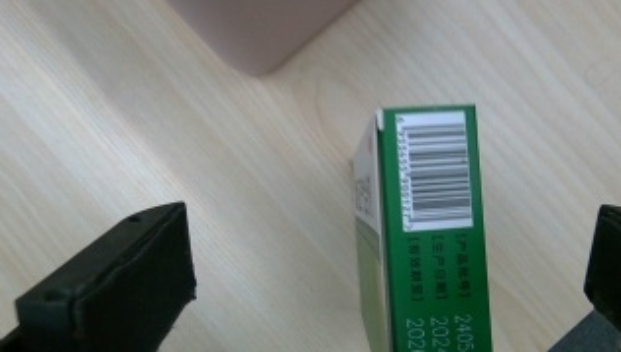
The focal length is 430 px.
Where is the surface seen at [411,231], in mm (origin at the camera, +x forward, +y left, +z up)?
(110, -27, -14)

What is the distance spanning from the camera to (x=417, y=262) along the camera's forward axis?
110mm

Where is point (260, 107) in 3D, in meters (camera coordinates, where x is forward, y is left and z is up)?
(0.261, 0.029, 0.041)

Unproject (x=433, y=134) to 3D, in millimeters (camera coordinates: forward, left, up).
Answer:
(111, -32, 11)

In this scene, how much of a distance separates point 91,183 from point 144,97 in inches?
2.39

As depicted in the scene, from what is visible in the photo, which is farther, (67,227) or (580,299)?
(67,227)

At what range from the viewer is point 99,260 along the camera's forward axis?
7.0cm

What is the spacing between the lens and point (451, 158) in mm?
110

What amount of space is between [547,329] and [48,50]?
1.129 ft

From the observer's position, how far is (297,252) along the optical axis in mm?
256

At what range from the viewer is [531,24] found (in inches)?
9.89

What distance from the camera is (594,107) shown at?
246 millimetres

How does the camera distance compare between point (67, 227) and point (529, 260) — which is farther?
point (67, 227)

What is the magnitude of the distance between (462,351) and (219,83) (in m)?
0.208

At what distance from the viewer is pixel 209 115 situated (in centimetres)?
26.3

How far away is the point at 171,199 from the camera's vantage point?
263 millimetres

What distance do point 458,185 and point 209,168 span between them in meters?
0.182

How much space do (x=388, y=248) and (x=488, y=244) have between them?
6.41 inches

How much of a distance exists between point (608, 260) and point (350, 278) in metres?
0.181

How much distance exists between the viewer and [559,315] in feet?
0.795
